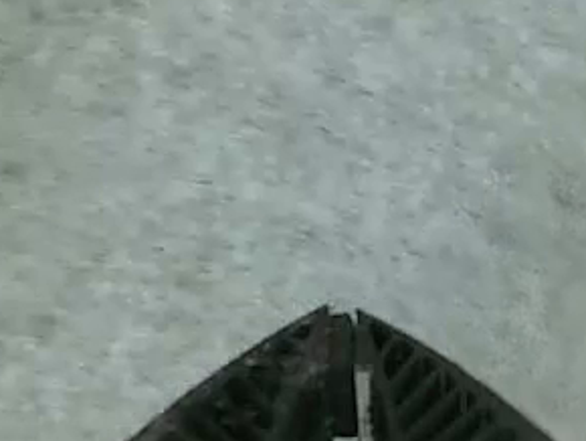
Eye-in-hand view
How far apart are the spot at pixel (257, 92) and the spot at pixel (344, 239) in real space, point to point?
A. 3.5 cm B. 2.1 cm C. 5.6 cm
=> C. 5.6 cm
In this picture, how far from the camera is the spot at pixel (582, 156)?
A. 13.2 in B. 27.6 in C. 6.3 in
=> A. 13.2 in
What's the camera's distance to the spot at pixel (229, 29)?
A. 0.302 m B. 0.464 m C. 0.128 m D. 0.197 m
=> A. 0.302 m
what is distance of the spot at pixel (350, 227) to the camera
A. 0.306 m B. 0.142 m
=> A. 0.306 m
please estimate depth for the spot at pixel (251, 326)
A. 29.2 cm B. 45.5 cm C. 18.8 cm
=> A. 29.2 cm
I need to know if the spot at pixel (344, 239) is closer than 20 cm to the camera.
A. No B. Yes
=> A. No
